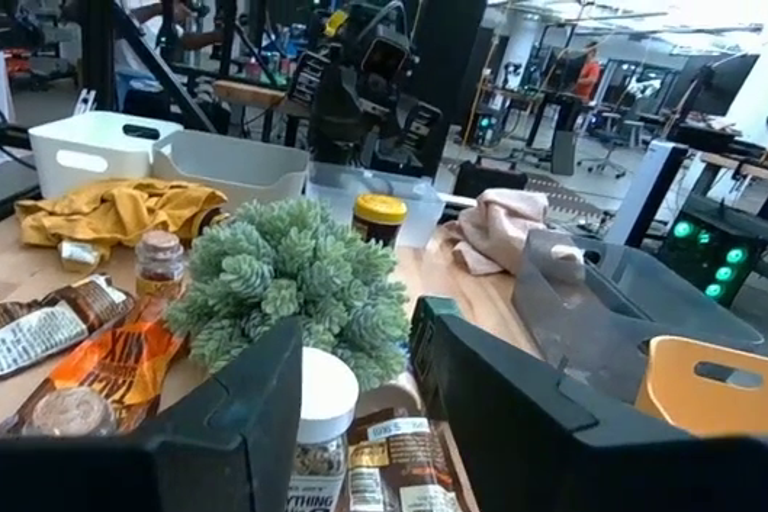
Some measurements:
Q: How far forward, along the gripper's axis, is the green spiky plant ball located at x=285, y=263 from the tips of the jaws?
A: Approx. 14.6 centimeters.
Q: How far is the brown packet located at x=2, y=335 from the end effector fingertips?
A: 32.3 centimeters away.
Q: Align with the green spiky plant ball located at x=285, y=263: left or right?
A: It's left for the green spiky plant ball located at x=285, y=263.
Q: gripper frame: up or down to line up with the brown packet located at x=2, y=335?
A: In the gripper frame, pointing straight at the brown packet located at x=2, y=335 requires the gripper to move down.
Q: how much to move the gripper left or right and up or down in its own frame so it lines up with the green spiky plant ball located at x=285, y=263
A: To line the gripper up with the green spiky plant ball located at x=285, y=263 in its own frame, it should move 2.7 centimeters left and 3.6 centimeters down.
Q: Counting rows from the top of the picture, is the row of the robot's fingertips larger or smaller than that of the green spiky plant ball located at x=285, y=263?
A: The row number is larger for the robot's fingertips.
